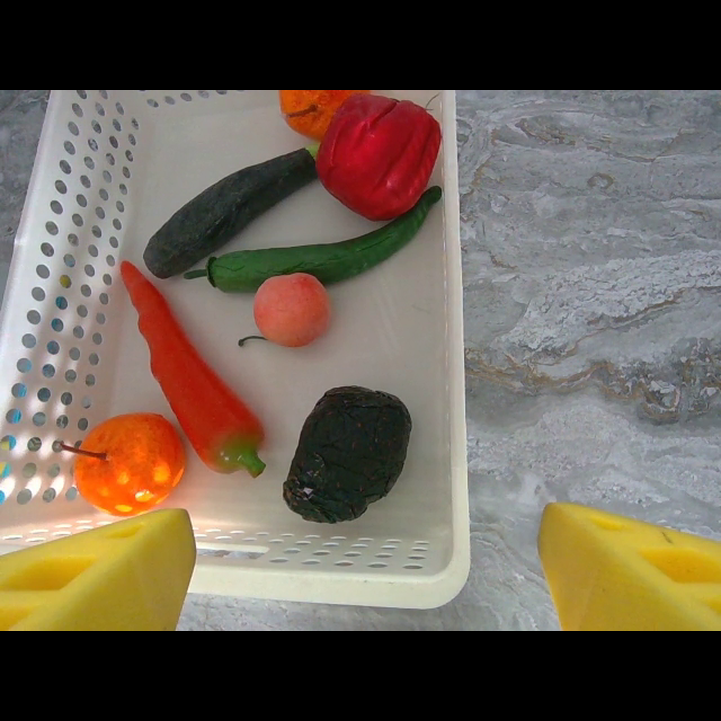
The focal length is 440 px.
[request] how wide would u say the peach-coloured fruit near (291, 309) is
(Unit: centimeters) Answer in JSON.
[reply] {"value_cm": 4.5}
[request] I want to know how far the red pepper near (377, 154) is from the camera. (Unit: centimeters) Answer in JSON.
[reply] {"value_cm": 23.5}
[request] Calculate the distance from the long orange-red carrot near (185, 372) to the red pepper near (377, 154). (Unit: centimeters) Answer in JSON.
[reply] {"value_cm": 17.1}
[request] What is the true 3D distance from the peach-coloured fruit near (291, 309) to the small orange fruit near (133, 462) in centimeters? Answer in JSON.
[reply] {"value_cm": 12.5}
